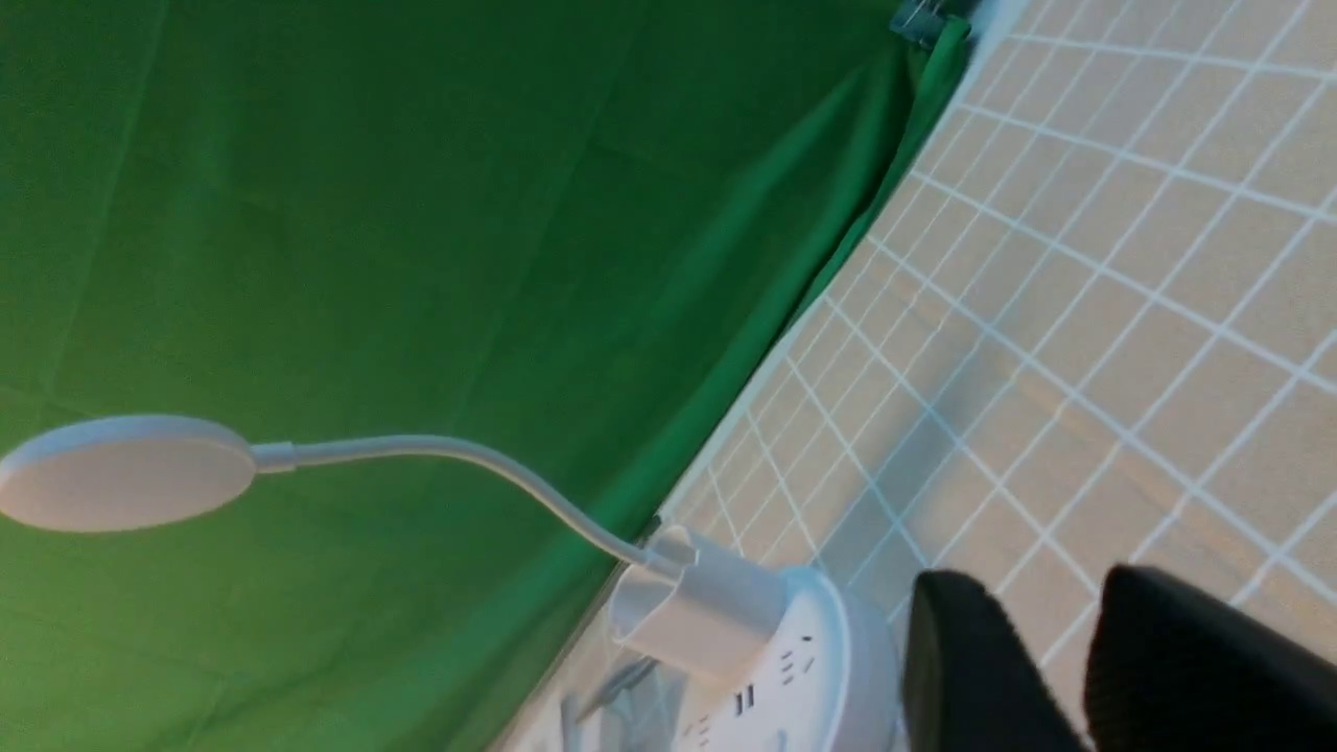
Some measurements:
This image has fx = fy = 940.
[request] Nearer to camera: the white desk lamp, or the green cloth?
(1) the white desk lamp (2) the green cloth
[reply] 1
